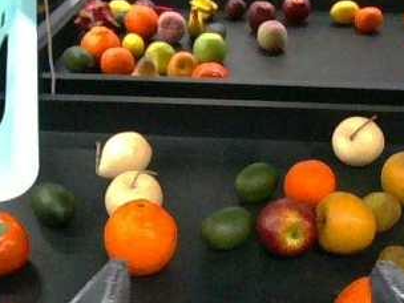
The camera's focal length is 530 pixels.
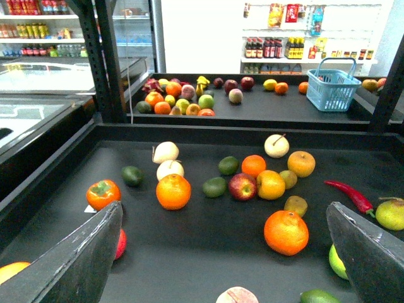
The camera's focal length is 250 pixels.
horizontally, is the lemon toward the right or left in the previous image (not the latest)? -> Right.
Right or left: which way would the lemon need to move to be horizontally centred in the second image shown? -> Left.
